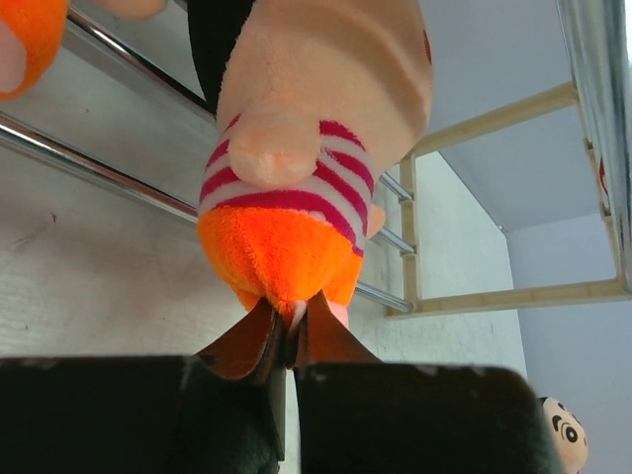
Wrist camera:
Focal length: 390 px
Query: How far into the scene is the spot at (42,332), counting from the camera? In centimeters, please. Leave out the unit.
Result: 14.8
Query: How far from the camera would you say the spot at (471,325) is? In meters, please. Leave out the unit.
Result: 0.571
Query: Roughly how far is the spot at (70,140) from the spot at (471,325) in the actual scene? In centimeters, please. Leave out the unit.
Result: 55.2
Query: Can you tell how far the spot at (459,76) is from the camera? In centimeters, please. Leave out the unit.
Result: 52.7
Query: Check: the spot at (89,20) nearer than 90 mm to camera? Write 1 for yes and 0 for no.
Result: 0
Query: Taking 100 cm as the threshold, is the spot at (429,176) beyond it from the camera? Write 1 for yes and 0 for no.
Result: 0
